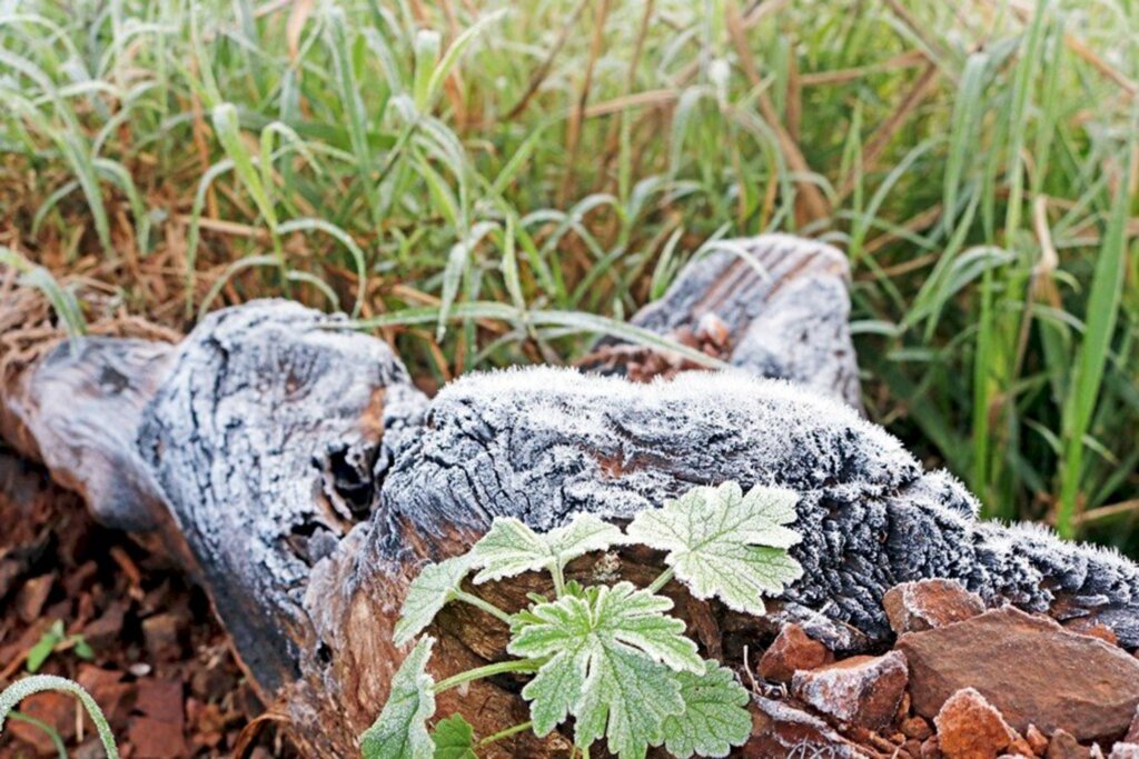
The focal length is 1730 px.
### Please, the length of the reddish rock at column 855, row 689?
3.3 cm

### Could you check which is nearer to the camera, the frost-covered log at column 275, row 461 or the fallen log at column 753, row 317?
The frost-covered log

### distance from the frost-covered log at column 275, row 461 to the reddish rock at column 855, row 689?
28.5 cm

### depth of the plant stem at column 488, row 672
53.0 cm

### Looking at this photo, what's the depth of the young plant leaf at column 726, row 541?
52.8 cm

